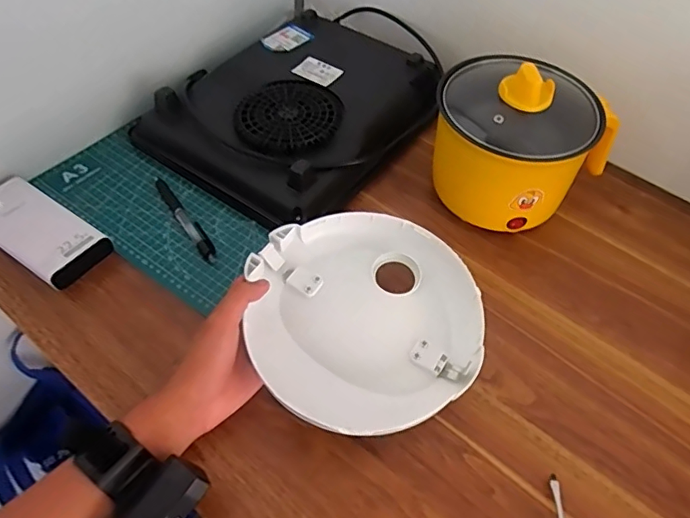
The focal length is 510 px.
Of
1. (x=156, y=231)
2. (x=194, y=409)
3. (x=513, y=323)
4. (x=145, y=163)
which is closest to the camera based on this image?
(x=194, y=409)

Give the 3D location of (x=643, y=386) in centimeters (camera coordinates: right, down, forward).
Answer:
(28.0, 12.0, 45.6)

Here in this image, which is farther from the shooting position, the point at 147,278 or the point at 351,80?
the point at 351,80

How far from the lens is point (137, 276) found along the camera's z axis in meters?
0.530

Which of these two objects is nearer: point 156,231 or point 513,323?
point 513,323

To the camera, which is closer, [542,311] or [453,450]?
[453,450]

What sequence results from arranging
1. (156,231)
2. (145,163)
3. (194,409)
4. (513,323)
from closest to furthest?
(194,409), (513,323), (156,231), (145,163)

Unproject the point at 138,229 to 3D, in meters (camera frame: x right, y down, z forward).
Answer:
(-0.221, -0.033, 0.576)

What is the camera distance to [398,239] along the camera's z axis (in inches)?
19.63

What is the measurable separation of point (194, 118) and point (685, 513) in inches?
24.45

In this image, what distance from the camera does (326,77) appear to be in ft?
2.124

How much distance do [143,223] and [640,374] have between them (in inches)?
21.06

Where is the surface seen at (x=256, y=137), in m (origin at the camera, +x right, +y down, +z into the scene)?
(-0.099, -0.137, 0.586)

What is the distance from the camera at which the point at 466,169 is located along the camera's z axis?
533mm

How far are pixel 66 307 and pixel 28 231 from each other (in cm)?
9.4

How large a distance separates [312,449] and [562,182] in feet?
1.203

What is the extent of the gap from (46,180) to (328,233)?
1.144 feet

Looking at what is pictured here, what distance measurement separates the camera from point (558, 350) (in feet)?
1.571

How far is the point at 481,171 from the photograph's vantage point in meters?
0.524

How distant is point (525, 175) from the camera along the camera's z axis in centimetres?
50.9

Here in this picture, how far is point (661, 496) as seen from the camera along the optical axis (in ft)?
1.315

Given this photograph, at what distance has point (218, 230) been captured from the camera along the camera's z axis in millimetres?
569

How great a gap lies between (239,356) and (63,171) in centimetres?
35.5
